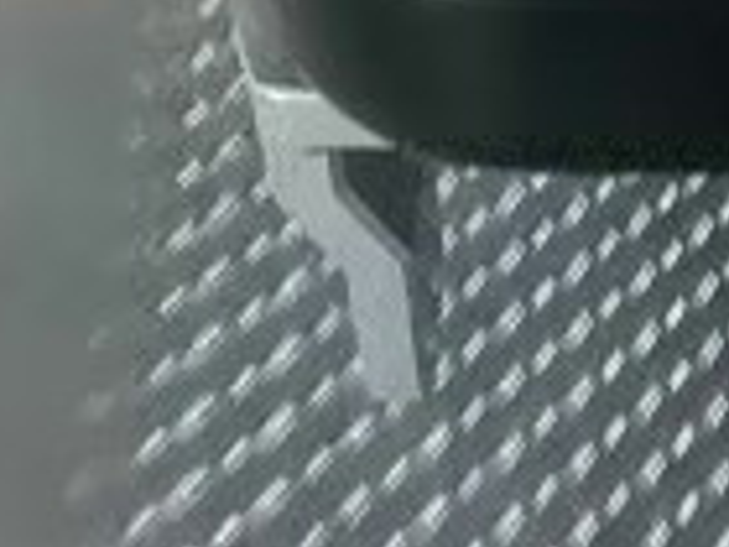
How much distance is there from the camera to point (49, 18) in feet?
1.489

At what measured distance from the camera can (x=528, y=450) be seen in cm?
41.4

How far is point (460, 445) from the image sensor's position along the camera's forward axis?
41.1cm

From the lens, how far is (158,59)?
45.5 cm

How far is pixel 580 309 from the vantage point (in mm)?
441

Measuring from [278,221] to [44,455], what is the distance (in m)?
0.091

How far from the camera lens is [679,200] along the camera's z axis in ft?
1.538

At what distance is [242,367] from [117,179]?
6.3 cm

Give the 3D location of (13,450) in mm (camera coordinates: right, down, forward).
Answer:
(-81, 42, 386)

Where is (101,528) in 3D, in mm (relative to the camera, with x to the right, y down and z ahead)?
(-60, 60, 380)

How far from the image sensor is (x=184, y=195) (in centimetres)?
43.3

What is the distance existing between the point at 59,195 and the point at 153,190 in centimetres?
2.4

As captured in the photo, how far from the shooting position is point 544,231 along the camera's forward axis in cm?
45.3

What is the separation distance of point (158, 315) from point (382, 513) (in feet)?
0.250

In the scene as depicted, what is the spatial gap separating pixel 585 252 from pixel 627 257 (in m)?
0.013

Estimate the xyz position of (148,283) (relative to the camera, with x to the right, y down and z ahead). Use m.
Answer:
(-0.055, 0.003, 0.417)

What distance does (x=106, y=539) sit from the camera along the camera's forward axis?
37.9 cm
